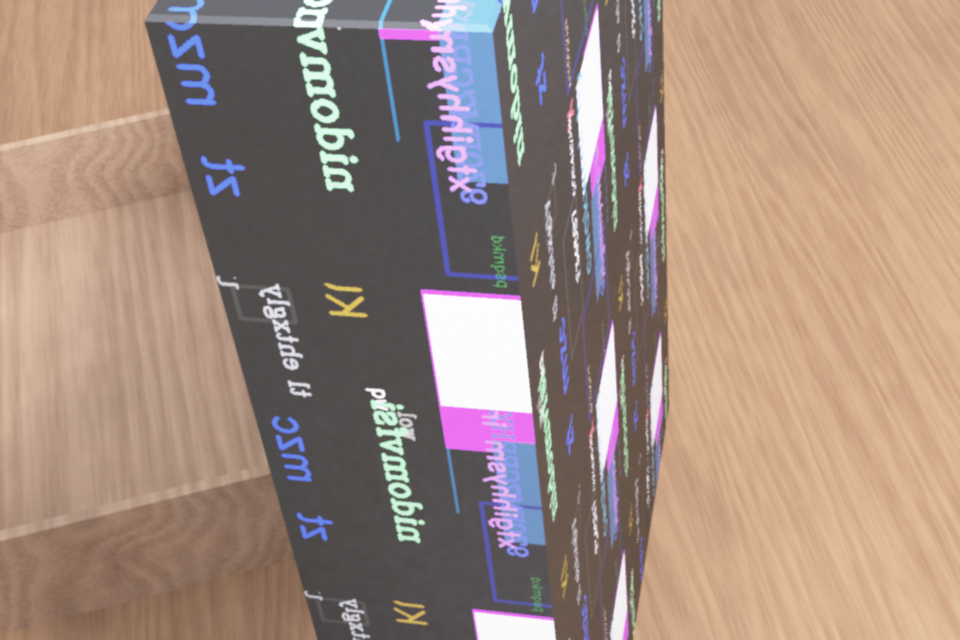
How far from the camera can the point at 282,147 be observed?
9.62 inches

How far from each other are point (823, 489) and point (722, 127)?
7.97 inches

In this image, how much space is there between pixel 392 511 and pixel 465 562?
0.062ft

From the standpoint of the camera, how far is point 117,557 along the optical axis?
1.630 ft

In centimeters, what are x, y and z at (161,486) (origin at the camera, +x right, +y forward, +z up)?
(-11.0, 54.3, -5.8)

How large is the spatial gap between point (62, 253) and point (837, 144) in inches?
12.69

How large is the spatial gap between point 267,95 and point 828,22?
1.723 ft

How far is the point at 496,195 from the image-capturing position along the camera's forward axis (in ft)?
0.796

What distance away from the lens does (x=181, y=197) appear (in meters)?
0.661

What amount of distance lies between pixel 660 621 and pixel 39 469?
0.226 metres

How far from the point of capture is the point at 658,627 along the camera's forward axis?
0.485 m

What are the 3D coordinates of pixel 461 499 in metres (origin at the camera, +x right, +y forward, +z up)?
(-0.003, 0.296, -0.034)

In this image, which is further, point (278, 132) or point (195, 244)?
point (195, 244)

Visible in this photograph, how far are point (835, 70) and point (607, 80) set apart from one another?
0.375 meters

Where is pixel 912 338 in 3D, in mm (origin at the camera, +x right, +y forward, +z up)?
(156, 565, -7)

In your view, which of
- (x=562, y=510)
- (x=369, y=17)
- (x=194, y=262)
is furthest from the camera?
(x=194, y=262)

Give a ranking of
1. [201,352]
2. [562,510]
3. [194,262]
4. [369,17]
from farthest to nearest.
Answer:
[194,262], [201,352], [562,510], [369,17]

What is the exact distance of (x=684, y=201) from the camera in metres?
0.633

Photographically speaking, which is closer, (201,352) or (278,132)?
(278,132)

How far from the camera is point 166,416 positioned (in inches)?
22.35

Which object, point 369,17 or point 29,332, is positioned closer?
point 369,17

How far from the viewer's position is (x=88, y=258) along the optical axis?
63.8cm

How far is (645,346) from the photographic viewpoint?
45.8 cm
